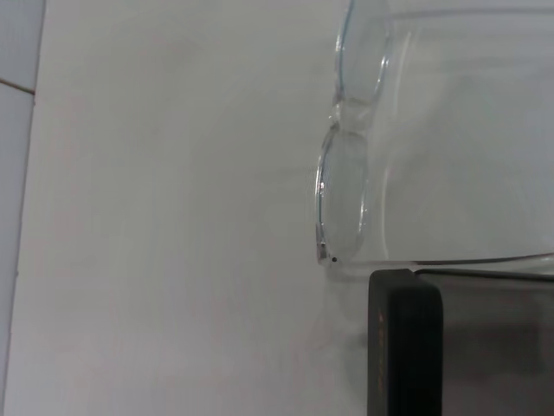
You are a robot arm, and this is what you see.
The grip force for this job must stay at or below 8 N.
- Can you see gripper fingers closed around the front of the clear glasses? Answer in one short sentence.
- No, no fingers are closed around the front of the clear glasses.
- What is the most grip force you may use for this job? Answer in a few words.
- 8 N
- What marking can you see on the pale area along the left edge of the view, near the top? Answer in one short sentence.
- A thin dark line runs across it.
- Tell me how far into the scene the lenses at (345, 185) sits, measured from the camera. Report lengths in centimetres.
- 28.4 centimeters
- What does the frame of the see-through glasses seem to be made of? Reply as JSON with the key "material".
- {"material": "clear plastic"}
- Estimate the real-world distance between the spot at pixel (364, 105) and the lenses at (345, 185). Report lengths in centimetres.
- 4.5 centimeters
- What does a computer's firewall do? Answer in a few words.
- Filters network traffic
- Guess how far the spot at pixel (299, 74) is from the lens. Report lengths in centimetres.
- 30.7 centimeters
